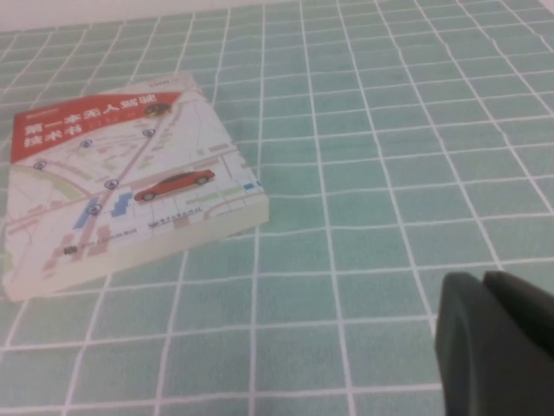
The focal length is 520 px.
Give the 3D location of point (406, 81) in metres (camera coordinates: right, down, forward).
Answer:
(0.130, -0.127, 0.501)

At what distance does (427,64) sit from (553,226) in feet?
0.827

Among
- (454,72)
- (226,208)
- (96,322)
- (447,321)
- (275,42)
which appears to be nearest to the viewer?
(447,321)

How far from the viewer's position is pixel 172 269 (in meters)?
0.336

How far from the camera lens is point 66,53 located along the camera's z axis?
2.162ft

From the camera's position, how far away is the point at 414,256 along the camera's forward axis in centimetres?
32.1

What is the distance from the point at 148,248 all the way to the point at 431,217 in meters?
0.186

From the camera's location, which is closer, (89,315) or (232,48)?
(89,315)

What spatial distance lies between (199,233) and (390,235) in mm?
125

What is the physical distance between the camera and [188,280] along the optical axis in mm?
326

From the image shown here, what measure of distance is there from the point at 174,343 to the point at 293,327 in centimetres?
6.6

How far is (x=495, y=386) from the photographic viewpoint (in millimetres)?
48

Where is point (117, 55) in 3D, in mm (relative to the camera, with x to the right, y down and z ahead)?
(-185, -192, 637)

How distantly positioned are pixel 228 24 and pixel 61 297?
0.463 m

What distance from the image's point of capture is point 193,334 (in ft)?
0.962

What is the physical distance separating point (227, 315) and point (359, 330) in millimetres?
75

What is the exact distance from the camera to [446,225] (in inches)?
13.34

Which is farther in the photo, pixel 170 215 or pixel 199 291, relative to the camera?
pixel 170 215

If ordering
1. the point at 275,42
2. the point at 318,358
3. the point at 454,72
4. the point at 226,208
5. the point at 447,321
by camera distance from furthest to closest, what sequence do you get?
the point at 275,42 → the point at 454,72 → the point at 226,208 → the point at 318,358 → the point at 447,321

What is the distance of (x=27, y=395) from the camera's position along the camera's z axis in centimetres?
27.5

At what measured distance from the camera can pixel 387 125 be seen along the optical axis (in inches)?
17.44

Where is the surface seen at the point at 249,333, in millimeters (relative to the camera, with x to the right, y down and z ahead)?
(-11, 66, 289)

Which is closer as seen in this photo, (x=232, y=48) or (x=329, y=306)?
(x=329, y=306)
